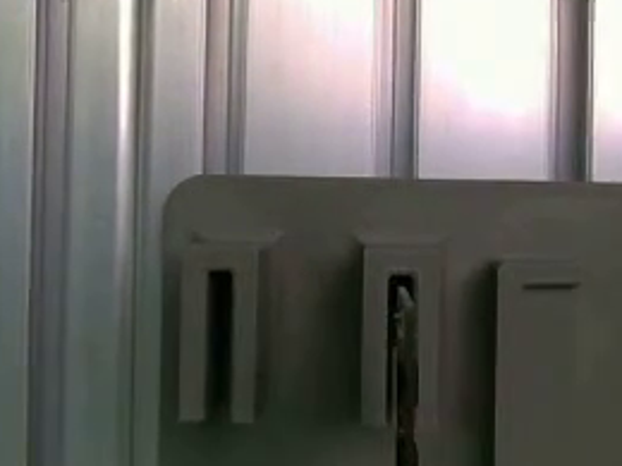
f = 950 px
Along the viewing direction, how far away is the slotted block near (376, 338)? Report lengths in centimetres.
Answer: 20.7 centimeters
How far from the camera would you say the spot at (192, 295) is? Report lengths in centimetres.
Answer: 19.1 centimeters
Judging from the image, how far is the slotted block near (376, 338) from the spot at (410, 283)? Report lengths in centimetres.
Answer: 1.9 centimeters
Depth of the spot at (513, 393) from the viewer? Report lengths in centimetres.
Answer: 20.2 centimeters
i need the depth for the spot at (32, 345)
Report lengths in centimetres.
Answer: 22.2 centimeters
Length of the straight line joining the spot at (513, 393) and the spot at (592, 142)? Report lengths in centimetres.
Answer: 6.0 centimeters
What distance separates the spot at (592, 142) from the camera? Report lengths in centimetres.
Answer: 21.5 centimeters
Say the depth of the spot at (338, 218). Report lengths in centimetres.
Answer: 21.1 centimeters
